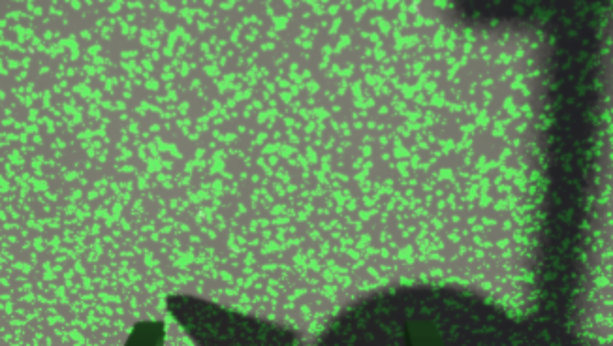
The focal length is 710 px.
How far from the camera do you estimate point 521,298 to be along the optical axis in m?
0.192

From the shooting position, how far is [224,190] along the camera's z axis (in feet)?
0.590

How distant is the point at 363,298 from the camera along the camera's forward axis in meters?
0.193

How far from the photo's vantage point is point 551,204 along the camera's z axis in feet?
0.592

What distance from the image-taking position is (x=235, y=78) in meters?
0.168

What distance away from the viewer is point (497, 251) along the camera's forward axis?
0.186 meters

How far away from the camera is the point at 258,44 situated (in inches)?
6.46

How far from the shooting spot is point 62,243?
7.37 inches

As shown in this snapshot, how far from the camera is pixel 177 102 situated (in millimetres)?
170

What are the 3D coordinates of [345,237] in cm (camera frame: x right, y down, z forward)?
(1.0, 1.7, 18.5)
